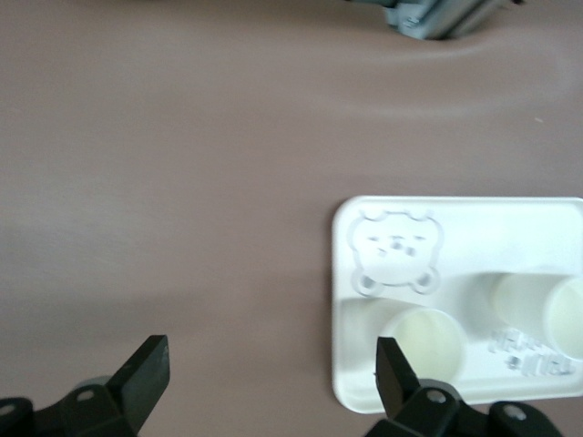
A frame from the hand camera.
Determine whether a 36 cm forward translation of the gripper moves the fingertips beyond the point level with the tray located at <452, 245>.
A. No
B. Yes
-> B
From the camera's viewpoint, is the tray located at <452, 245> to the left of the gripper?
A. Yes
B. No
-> B
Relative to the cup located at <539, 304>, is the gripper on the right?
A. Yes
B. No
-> B
